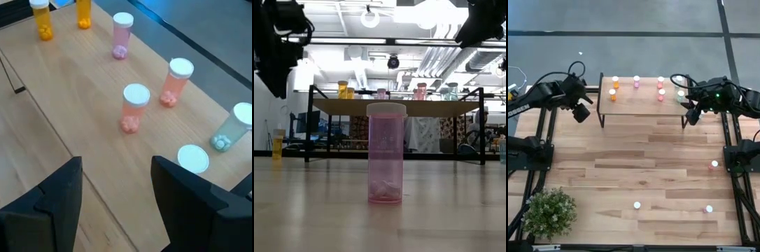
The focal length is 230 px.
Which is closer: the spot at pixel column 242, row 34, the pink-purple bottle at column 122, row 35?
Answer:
The pink-purple bottle at column 122, row 35.
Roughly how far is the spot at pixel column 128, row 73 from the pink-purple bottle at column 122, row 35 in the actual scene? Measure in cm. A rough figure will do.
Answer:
About 5cm.
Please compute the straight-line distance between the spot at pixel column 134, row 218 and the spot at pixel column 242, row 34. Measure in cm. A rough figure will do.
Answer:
About 228cm.
